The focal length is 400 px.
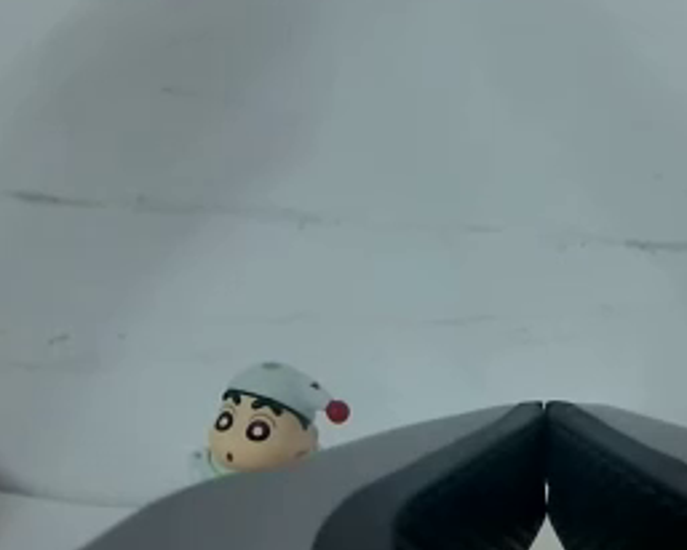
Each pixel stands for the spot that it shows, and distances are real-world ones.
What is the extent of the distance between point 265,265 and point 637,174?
1.581 ft

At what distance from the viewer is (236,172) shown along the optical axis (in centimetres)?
39.7

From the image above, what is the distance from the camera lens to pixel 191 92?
14.94 inches

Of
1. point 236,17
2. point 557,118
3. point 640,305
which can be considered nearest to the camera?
point 236,17

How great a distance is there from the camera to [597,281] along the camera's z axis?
45.5 centimetres

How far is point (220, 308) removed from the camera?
0.416 m

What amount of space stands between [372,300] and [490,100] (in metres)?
0.256

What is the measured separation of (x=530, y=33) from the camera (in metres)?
0.395

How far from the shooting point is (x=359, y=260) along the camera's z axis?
42.3 cm

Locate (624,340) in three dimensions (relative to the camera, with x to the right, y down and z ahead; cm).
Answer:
(37.8, 10.8, 47.3)

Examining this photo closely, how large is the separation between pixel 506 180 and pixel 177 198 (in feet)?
1.101

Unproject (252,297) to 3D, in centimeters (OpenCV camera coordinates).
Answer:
(-8.6, 2.2, 41.7)

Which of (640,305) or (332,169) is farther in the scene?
(640,305)

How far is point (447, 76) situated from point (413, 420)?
0.385 meters

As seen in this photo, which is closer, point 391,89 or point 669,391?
point 391,89

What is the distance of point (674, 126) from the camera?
1.411ft

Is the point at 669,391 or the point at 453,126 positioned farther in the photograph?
the point at 669,391

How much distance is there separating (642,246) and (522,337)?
22.9cm

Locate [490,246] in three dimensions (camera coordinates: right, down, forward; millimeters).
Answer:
(160, -30, 435)

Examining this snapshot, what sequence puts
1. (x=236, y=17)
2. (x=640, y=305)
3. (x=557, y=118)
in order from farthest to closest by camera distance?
(x=640, y=305)
(x=557, y=118)
(x=236, y=17)

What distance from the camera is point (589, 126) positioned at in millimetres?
421

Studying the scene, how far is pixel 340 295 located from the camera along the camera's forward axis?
0.426m

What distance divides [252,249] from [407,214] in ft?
0.505
